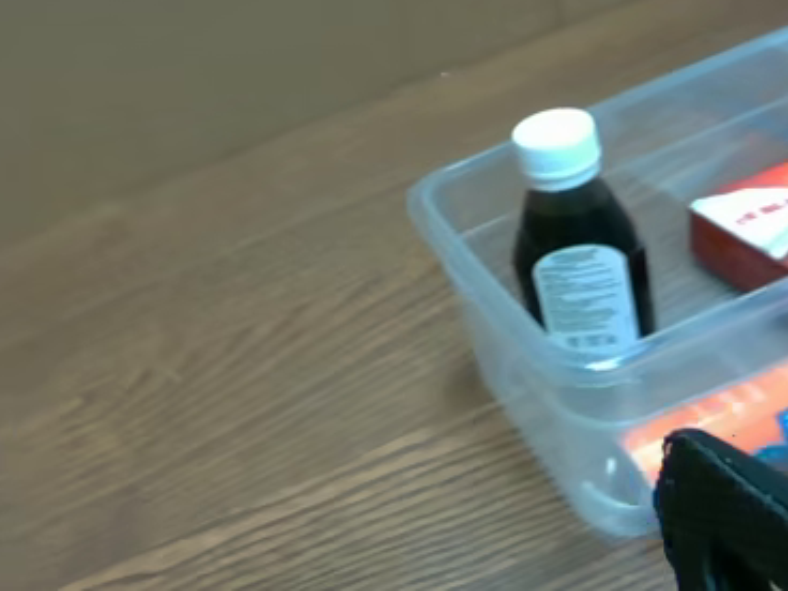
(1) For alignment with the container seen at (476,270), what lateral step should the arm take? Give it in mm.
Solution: 52 right
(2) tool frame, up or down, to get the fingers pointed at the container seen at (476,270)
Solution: down
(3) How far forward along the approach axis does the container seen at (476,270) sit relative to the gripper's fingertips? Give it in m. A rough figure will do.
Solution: 0.13
